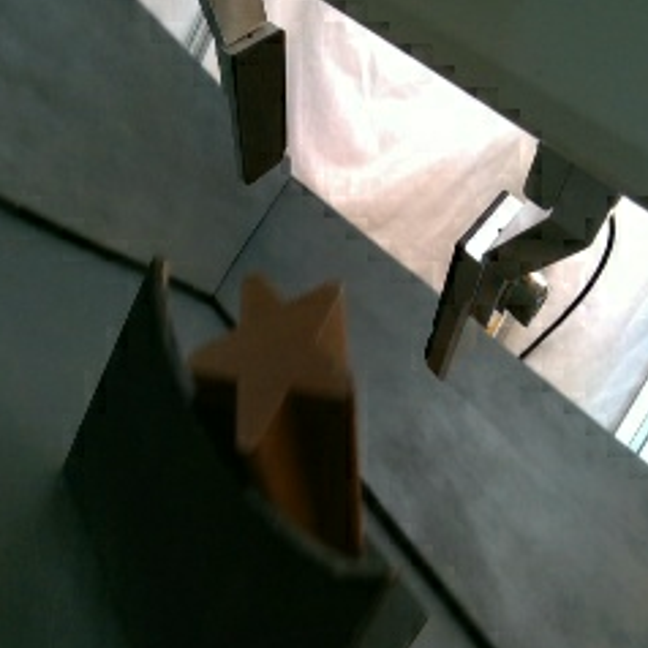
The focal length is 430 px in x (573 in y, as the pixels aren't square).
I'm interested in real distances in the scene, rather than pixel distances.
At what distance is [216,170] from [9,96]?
209mm

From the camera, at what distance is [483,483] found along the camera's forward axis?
344mm

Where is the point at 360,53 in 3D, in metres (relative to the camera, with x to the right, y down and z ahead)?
(0.062, -0.345, 0.725)

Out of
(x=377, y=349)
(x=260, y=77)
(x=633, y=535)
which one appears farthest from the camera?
(x=377, y=349)

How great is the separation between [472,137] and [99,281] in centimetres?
49.1

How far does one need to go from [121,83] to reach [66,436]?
11.86 inches

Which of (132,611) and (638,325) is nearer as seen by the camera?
(132,611)

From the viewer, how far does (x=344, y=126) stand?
2.319 feet

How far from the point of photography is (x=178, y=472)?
0.135 m

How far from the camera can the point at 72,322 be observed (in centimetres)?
25.3

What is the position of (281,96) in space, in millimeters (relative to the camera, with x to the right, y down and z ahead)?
(-15, -60, 151)

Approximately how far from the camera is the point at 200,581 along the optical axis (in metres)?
0.123

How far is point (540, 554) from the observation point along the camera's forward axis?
0.313 metres

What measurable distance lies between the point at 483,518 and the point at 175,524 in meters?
0.266

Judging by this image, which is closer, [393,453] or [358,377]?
[393,453]

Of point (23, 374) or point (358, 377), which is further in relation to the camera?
point (358, 377)

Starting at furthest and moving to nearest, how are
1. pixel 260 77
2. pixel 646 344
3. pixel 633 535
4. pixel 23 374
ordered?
pixel 646 344 → pixel 633 535 → pixel 23 374 → pixel 260 77

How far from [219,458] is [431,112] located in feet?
1.961

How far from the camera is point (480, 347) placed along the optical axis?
0.431 metres

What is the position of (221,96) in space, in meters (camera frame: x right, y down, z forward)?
(-0.122, -0.204, 0.508)

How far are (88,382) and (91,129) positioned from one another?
8.55 inches

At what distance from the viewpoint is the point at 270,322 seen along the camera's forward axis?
5.47 inches

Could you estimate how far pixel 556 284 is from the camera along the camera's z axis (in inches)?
20.50
